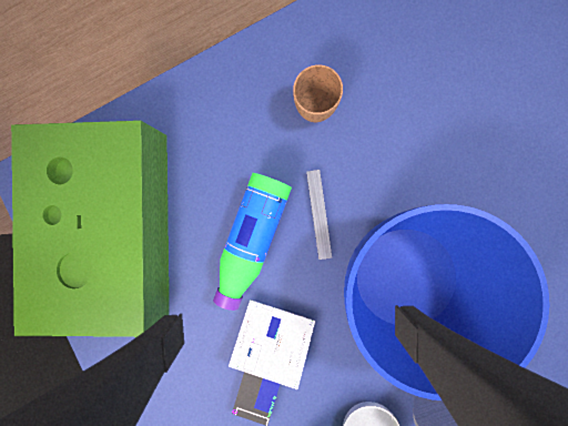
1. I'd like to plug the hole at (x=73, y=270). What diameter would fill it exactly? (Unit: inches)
about 1.5 inches
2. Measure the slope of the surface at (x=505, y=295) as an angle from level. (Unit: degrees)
about 79°
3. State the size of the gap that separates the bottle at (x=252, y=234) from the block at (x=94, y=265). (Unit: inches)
about 2.4 inches
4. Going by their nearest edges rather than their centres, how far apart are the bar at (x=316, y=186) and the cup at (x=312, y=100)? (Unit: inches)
about 2.1 inches
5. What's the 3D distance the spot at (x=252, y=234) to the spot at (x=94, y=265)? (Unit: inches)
about 6.5 inches
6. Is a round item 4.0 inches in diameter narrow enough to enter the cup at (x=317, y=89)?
no
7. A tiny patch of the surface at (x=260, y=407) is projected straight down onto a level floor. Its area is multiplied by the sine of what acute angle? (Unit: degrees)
about 90°
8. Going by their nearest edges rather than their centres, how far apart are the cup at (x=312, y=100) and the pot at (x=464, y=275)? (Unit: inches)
about 4.8 inches
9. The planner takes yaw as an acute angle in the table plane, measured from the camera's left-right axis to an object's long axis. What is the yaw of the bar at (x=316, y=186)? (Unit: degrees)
about 82°
